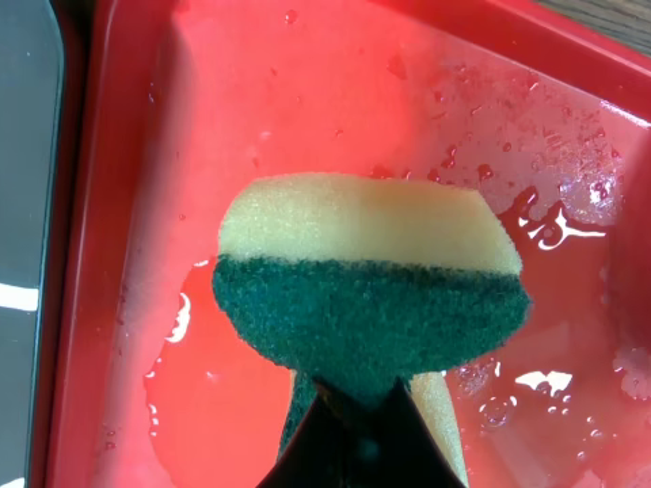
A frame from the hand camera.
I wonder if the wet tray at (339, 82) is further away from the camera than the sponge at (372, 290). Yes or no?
Yes.
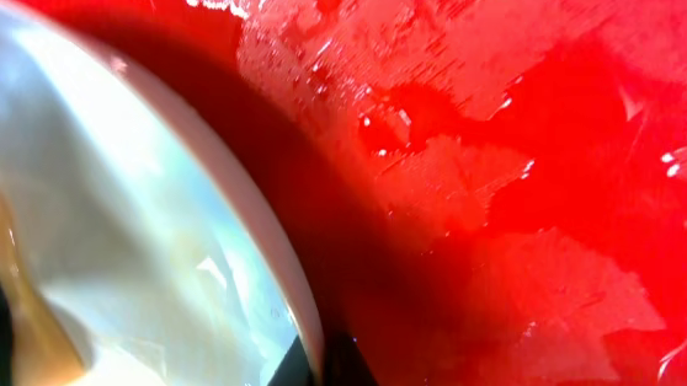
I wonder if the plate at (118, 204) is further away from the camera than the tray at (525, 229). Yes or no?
Yes.
